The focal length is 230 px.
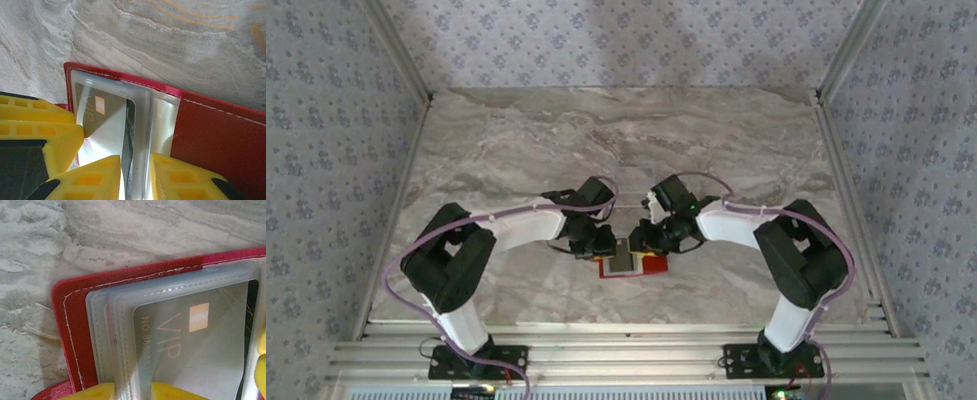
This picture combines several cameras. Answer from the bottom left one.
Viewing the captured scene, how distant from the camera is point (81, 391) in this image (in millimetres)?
78

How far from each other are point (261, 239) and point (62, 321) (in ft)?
0.294

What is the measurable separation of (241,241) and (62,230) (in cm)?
7.2

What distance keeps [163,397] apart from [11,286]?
6.0 centimetres

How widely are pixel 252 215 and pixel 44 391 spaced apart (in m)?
0.110

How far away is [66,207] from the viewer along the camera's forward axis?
0.225ft

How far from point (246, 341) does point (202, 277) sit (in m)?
0.043

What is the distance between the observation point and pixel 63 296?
0.246ft

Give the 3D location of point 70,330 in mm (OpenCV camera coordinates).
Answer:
(-22, 10, 78)

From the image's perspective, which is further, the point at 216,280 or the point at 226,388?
the point at 226,388

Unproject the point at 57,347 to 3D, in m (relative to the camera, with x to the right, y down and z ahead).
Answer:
(-0.028, 0.017, 0.083)

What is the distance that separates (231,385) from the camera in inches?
4.25

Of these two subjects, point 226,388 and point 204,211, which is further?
point 226,388

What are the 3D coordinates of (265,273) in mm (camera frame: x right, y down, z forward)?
(56, -11, 97)

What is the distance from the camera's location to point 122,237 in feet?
0.256

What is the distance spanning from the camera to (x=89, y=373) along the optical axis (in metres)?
0.086

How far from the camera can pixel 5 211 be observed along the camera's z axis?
2.49 inches

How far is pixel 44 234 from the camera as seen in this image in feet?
0.226

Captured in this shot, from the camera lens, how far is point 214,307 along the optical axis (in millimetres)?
90

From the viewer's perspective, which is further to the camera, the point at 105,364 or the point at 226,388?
the point at 226,388
